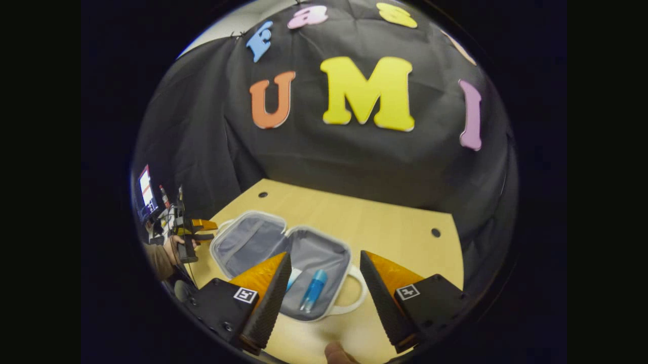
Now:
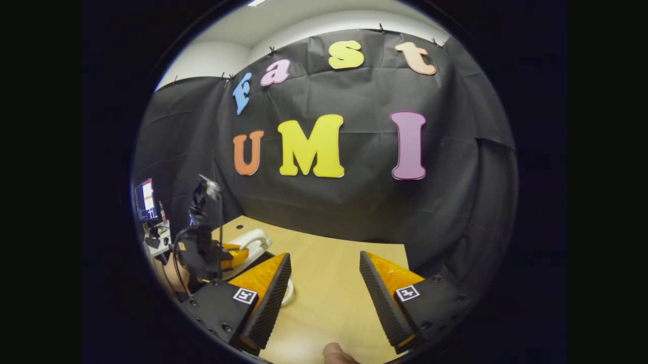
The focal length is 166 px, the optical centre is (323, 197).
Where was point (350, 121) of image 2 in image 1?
[417, 71]
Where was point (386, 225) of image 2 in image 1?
[445, 191]
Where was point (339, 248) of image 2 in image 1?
[395, 215]
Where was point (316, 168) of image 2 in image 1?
[378, 116]
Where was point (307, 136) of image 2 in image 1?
[365, 77]
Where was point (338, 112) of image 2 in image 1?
[404, 58]
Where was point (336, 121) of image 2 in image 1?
[404, 66]
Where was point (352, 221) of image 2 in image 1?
[412, 183]
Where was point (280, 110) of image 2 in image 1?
[321, 48]
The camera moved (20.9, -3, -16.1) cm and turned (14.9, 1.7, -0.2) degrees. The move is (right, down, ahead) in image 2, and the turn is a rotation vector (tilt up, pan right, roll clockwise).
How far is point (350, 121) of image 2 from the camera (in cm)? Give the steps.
Match in image 1: (417, 71)
Lens distortion: too large to triangulate
Depth ~ 63.6 cm
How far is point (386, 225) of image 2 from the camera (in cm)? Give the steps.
Match in image 1: (445, 191)
Lens distortion: too large to triangulate
Depth ~ 73.7 cm
